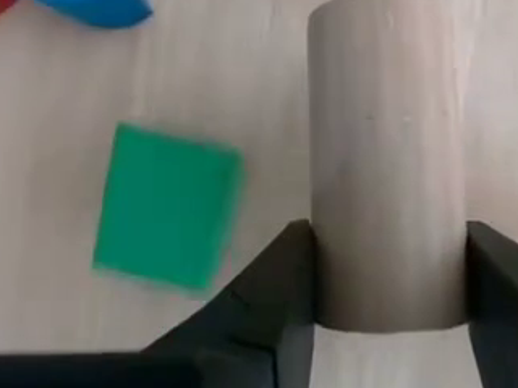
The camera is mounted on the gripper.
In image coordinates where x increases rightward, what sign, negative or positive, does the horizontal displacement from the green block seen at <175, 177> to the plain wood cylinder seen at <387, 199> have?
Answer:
positive
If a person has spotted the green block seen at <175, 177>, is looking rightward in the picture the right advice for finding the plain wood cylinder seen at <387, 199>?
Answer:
yes
